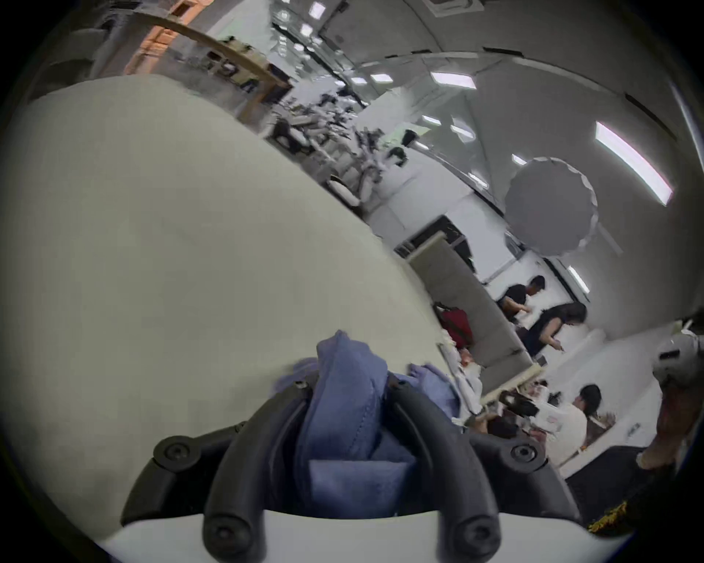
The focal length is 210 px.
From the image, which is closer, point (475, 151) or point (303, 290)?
point (303, 290)

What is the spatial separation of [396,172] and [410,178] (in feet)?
1.365

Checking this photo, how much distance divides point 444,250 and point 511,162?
7.197 m

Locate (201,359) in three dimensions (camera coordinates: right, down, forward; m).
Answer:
(-0.132, 0.067, 0.143)

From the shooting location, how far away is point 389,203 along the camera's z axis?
3.482m

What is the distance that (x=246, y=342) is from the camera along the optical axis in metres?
0.193

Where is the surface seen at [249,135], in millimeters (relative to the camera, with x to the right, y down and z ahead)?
(-401, -572, 614)

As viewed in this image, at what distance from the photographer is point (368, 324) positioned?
434mm

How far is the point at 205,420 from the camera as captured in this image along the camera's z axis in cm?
11.2

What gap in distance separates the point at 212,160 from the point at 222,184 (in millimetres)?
94

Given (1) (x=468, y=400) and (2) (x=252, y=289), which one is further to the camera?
(1) (x=468, y=400)

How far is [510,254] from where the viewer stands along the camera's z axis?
5.509 meters

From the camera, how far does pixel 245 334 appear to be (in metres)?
0.197

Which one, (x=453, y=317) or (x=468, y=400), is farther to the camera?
(x=453, y=317)

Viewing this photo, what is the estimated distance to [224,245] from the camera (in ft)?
0.803

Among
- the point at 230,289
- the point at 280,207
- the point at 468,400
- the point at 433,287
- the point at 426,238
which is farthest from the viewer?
the point at 426,238

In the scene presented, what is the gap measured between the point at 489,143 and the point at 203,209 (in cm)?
868.4

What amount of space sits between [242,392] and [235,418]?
0.089 feet

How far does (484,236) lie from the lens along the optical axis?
6.143 m

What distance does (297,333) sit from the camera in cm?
26.0

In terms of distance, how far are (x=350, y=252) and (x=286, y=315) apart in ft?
1.320

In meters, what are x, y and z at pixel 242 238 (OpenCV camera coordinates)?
(-0.165, -0.066, 0.283)

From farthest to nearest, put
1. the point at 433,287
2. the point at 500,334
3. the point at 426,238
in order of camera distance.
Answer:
the point at 426,238
the point at 433,287
the point at 500,334
